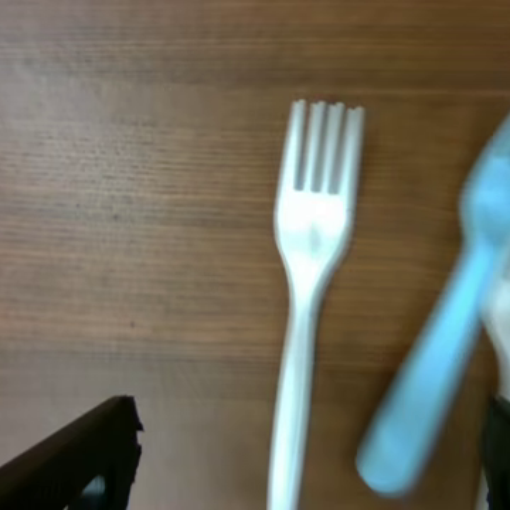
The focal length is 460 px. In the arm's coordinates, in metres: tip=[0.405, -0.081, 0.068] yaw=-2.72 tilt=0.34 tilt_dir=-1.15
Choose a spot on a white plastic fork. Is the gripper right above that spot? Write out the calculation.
White plastic fork: pixel (319, 169)
Going straight down, the gripper lands at: (310, 320)
Error right in the image ≈ 0.002 m
Error up in the image ≈ 0.056 m
Image right, in the arm's axes = (cos(yaw), sin(yaw)) = (cos(-2.72), sin(-2.72)) = (-0.912, -0.409)
Image up, in the arm's axes = (-sin(yaw), cos(yaw)) = (0.409, -0.912)
Move = error right × image right + error up × image up = 0.002 × (-0.912, -0.409) + 0.056 × (0.409, -0.912) = (0.021, -0.052) m
Goal = tip + move = (0.405, -0.081) + (0.021, -0.052) = (0.426, -0.133) m
Length of the move = √(0.021² + (-0.052)²) = 0.056 m
Lined up (within 0.02 m)? 0.056 ≥ 0.02, so no
